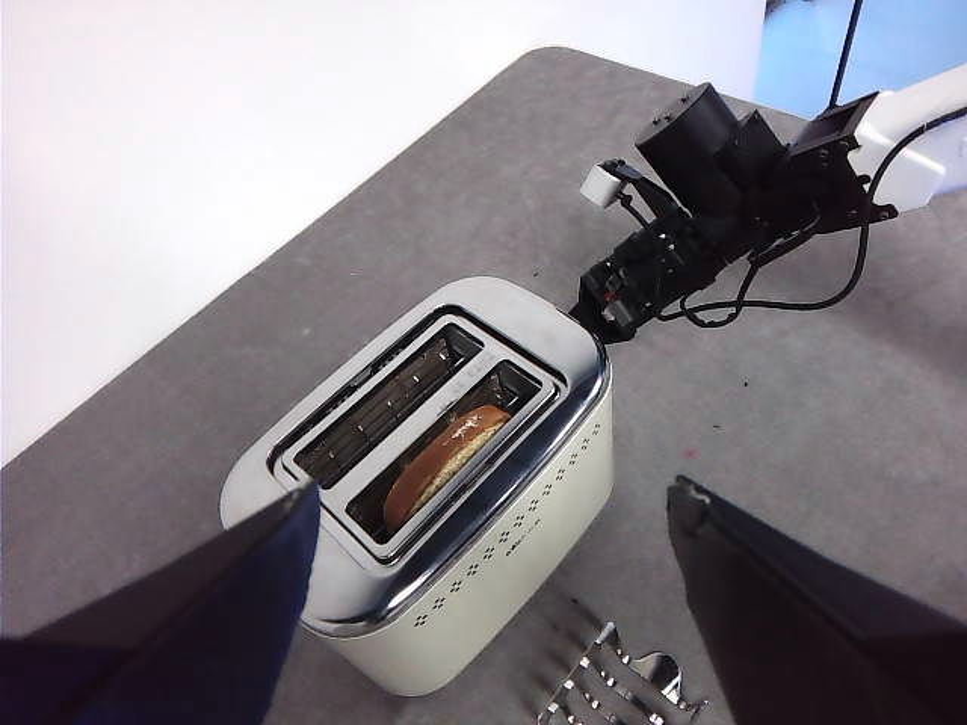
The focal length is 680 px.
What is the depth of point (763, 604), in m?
0.10
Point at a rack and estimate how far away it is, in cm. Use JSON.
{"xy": [620, 687], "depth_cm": 48.7}
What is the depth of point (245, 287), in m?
0.79
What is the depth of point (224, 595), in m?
0.09
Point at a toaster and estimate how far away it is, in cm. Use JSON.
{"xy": [440, 500], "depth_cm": 39.3}
